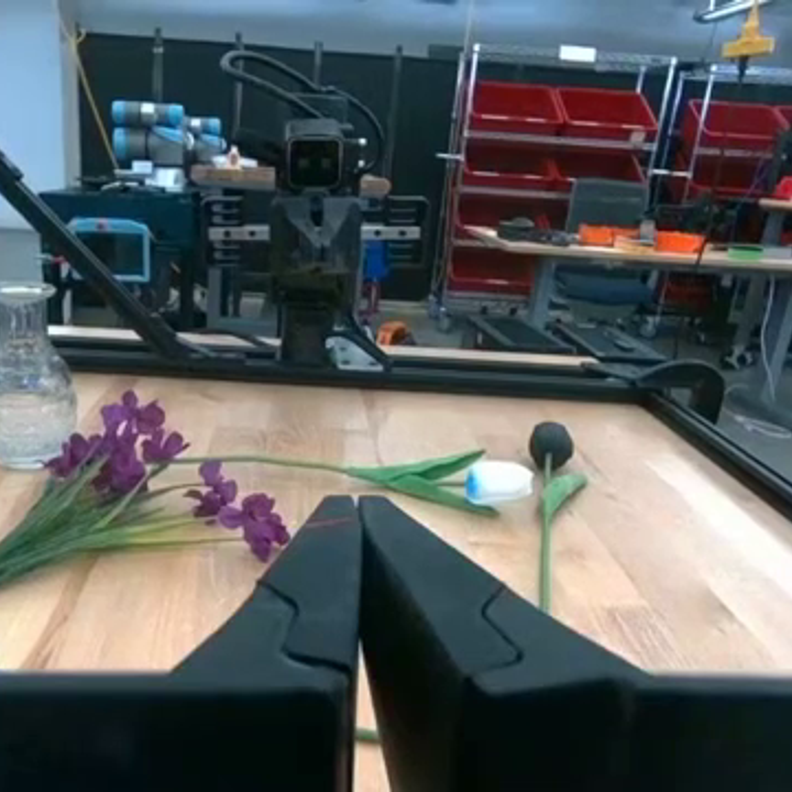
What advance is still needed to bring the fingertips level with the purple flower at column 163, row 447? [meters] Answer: 0.334
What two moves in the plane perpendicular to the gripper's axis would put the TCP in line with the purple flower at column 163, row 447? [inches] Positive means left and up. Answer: [+3.8, -5.5]
